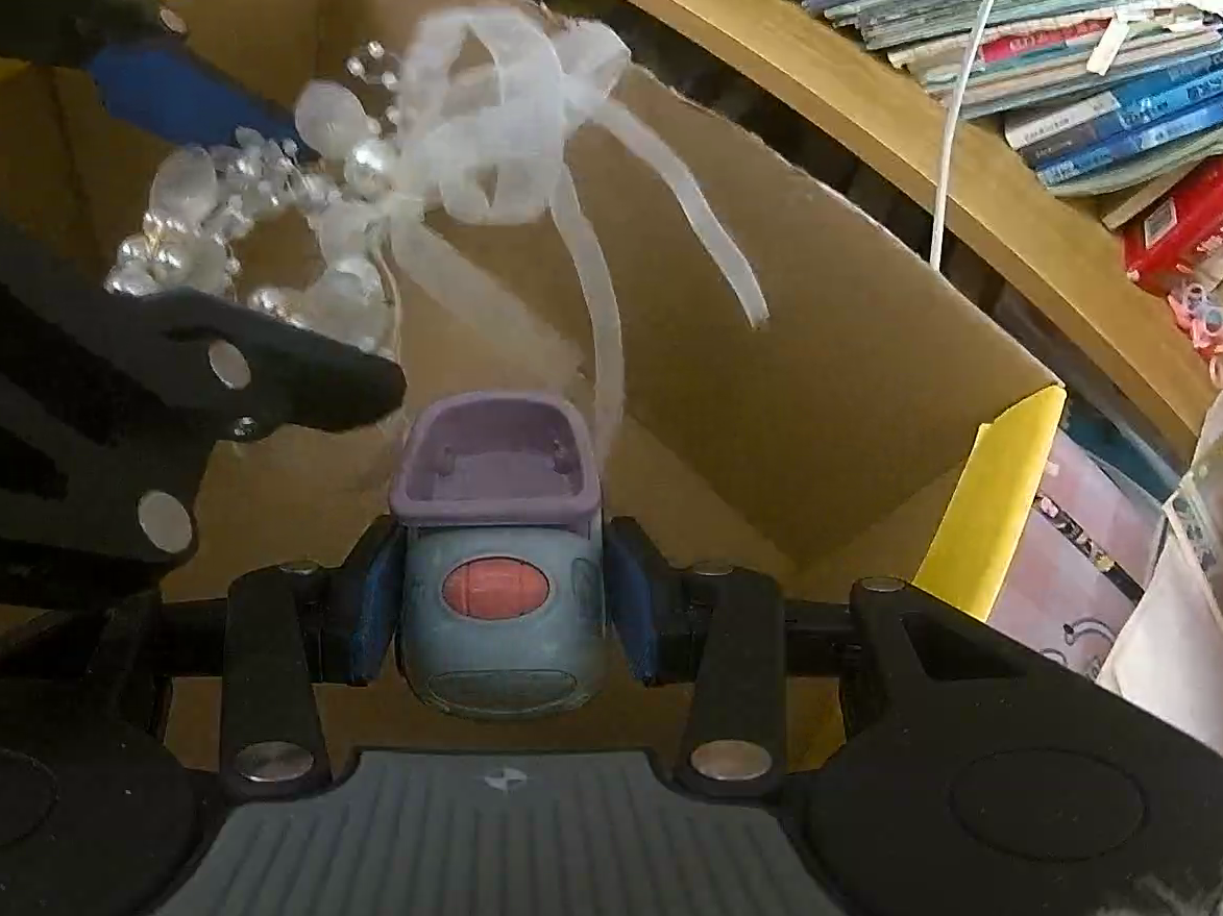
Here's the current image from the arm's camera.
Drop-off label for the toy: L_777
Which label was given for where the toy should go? It's L_777.
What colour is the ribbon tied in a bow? The ribbon is white.
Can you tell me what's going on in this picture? A black gripper holds a small purple and blue-grey toy over a cardboard box with a beaded, ribboned decoration in it, and there are books on a wooden shelf nearby.
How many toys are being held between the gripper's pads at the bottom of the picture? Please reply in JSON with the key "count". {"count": 1}
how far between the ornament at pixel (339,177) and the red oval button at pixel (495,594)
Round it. 8 cm.
